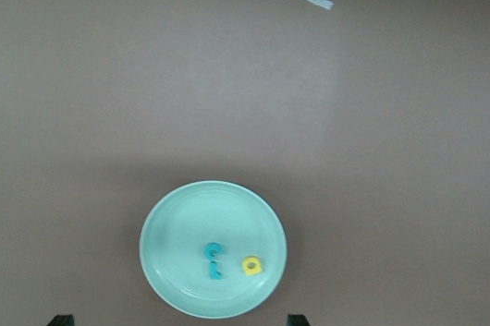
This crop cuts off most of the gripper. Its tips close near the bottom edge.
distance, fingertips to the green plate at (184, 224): 0.341 metres.
